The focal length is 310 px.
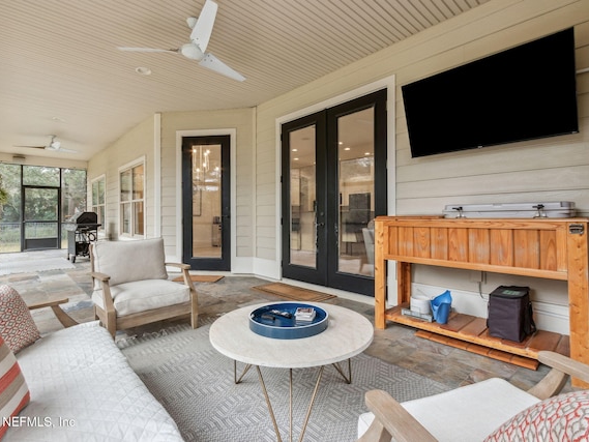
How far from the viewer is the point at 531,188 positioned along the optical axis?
2644mm

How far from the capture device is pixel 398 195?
353cm

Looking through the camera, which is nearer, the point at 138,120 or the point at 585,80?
the point at 585,80

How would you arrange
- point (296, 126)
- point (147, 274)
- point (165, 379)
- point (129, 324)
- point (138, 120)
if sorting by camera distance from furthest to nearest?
point (138, 120), point (296, 126), point (147, 274), point (129, 324), point (165, 379)

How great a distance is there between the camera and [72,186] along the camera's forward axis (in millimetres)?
10568

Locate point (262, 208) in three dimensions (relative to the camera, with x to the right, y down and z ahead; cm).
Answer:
(-56, -22, 544)

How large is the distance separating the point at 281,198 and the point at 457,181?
2702 millimetres

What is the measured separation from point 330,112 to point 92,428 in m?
4.10

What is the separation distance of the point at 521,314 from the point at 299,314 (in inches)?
67.1

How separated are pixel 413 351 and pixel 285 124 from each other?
12.4ft

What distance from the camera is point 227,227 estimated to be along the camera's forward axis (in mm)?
5681

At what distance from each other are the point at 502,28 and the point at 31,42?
4850 millimetres

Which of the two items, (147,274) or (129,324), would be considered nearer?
(129,324)

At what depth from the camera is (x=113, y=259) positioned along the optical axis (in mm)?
2944

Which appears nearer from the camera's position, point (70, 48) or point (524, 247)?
point (524, 247)

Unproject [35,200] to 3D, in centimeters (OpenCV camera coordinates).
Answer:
(-800, -64, 963)

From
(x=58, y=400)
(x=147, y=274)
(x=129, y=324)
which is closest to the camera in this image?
(x=58, y=400)

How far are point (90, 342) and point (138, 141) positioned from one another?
20.0ft

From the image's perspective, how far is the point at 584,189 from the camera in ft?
7.92

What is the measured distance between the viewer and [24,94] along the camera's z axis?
5056mm

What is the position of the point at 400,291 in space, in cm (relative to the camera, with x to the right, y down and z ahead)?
(113, 76, 339)

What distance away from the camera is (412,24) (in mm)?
3225

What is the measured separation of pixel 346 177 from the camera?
413cm
